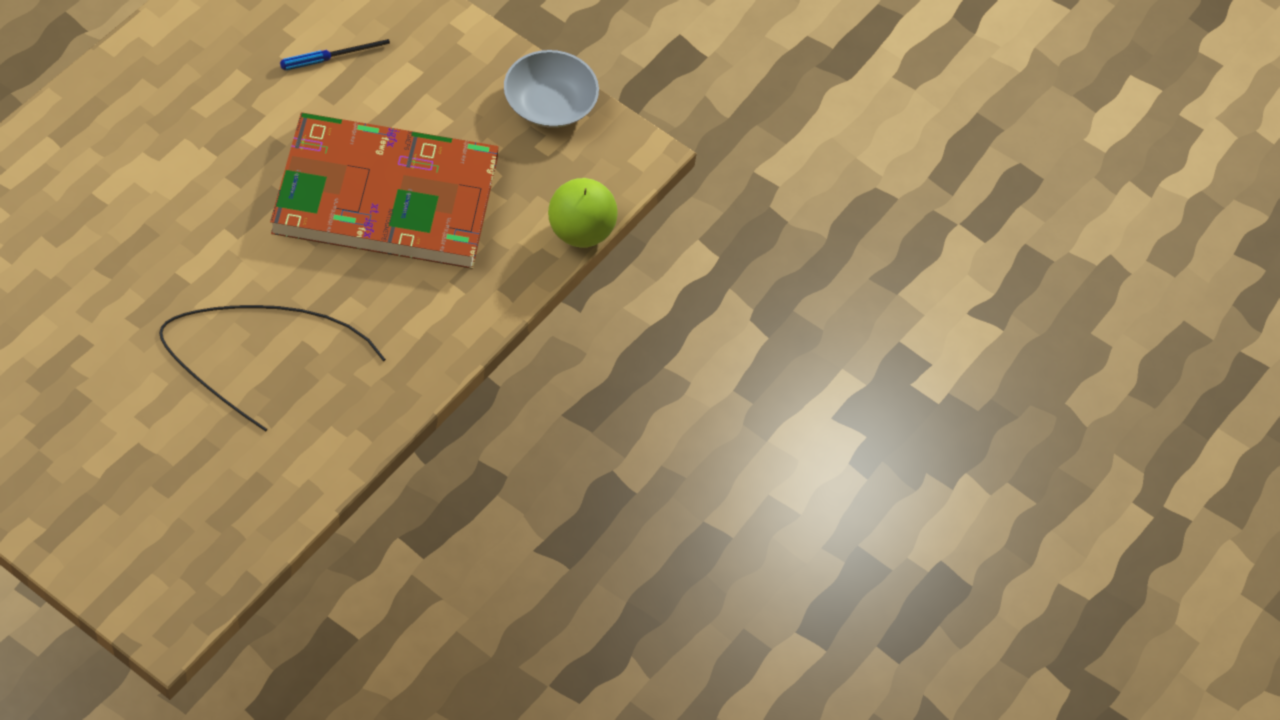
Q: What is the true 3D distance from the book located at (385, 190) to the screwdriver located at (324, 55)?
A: 0.22 metres
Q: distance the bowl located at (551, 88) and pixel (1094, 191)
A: 1.34 metres
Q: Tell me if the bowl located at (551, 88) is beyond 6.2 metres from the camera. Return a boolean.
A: false
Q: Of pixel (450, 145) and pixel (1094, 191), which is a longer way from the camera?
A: pixel (1094, 191)
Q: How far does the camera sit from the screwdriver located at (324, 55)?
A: 2.98 metres
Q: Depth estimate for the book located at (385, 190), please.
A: 2.87 metres
